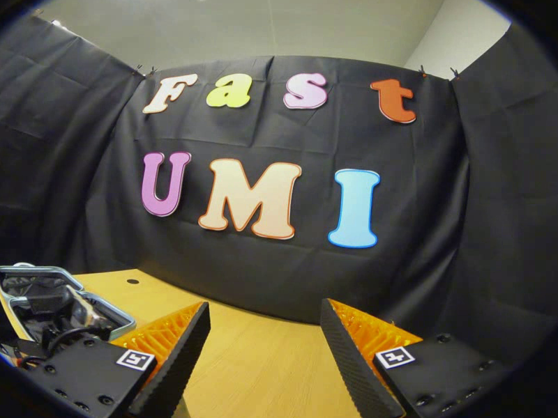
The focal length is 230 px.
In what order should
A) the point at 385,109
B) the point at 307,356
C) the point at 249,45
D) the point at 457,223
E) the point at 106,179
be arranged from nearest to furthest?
the point at 307,356 < the point at 457,223 < the point at 385,109 < the point at 106,179 < the point at 249,45

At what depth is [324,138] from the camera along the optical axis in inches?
32.25

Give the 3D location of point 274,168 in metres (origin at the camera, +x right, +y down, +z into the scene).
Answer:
(-0.016, -0.170, 0.822)

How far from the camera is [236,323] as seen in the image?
65.7 centimetres

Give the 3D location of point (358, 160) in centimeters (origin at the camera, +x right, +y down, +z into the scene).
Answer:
(30.3, -20.5, 78.8)

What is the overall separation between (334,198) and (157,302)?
770 millimetres

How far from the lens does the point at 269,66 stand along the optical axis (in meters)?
0.927

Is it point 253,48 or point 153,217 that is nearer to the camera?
point 153,217

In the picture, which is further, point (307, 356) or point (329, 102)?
point (329, 102)

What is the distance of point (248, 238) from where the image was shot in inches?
31.50

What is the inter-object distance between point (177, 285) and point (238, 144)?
2.382 ft

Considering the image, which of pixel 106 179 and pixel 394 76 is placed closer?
pixel 394 76

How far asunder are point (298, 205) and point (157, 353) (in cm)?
73.5

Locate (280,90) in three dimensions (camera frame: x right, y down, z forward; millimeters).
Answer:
(15, -613, 887)

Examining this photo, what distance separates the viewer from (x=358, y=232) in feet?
2.448

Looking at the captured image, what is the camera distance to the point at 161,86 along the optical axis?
102.4cm

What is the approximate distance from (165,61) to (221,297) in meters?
3.274

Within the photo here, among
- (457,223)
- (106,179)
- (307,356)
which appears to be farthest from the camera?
(106,179)

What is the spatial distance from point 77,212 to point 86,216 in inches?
2.82

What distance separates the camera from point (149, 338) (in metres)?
0.087

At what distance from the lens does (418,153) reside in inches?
29.50

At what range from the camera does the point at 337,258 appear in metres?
0.742

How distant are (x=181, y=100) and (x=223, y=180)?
0.612 metres
